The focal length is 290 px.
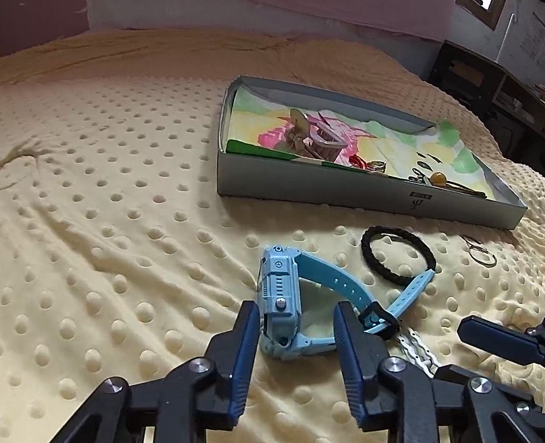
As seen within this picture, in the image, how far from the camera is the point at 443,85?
3.422 feet

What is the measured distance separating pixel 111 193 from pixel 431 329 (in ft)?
0.75

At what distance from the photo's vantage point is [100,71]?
21.18 inches

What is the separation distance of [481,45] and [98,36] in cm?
166.3

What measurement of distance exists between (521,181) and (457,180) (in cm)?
18.9

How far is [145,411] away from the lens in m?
0.06

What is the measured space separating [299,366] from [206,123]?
250mm

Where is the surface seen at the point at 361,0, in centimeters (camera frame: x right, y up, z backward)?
(31.2, 84.8, -84.8)

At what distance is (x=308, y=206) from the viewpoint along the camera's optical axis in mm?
219

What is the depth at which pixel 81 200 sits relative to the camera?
0.575ft

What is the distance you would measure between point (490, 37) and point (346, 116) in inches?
54.06

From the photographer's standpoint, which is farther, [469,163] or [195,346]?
[469,163]

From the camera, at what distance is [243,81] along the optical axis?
14.97 inches

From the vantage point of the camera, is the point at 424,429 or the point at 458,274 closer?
the point at 424,429

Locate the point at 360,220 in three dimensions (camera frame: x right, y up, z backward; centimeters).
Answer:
(6.7, 0.1, -21.6)

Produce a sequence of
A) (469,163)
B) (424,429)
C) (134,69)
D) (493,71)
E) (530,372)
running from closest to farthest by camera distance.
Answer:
(424,429), (530,372), (469,163), (134,69), (493,71)

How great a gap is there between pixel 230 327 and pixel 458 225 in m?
0.23

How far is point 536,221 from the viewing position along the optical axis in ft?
0.99

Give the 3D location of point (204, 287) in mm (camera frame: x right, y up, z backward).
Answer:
(-37, -35, -153)

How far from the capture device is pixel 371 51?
0.84m

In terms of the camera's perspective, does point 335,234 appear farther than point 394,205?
No

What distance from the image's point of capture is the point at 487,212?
241mm

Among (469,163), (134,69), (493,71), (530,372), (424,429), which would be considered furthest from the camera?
(493,71)
